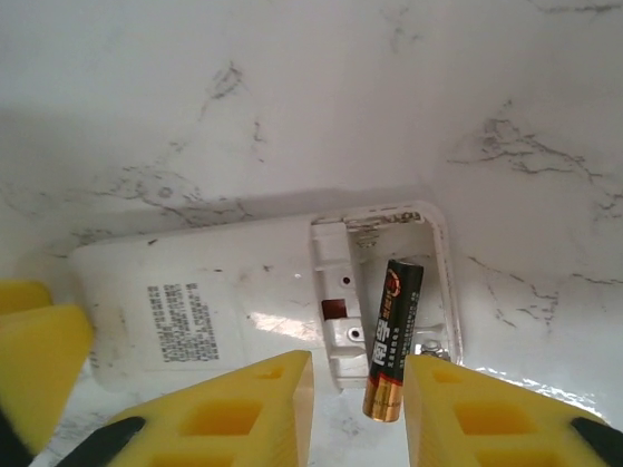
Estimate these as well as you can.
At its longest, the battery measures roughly 4.3 cm.
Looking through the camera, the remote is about 13.2 cm away.
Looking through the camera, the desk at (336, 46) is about 12.9 cm away.
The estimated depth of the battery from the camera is 11.8 cm.
